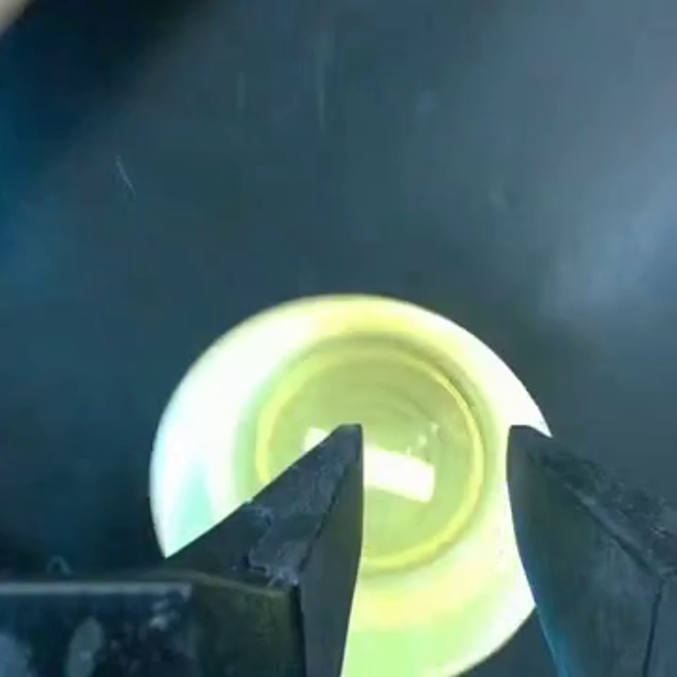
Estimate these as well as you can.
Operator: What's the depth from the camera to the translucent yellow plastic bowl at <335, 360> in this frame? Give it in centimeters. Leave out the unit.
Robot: 21.6
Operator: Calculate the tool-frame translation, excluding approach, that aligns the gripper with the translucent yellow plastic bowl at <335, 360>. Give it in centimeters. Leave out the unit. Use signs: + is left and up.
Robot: [+2.7, -2.3]
